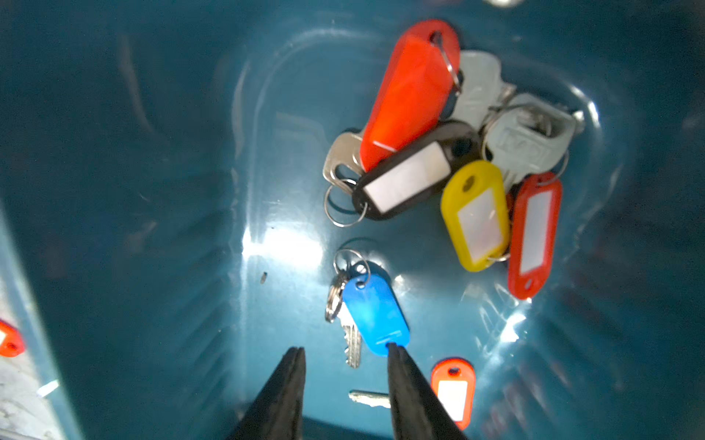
Input: Will moving the gripper forward by 3 centimeters undershoot the orange-red tag at (454, 392) at the fingertips?
(A) No
(B) Yes
Output: A
Input: Relative to the blue-tagged key at (375, 314), is the orange-red tag at (454, 392) up or down in the image?
(A) down
(B) up
Output: A
Input: To line up with the blue-tagged key at (375, 314), should the gripper head left or head right?
(A) left
(B) right
Output: B
Input: Looking at this wrist camera image, in which direction, left or right, would the orange-red tag at (454, 392) have to be shifted to sit in line with the gripper?
(A) left
(B) right
Output: A
Input: Would the fingertips undershoot the blue-tagged key at (375, 314) if the gripper advanced 5 centimeters?
(A) Yes
(B) No
Output: B
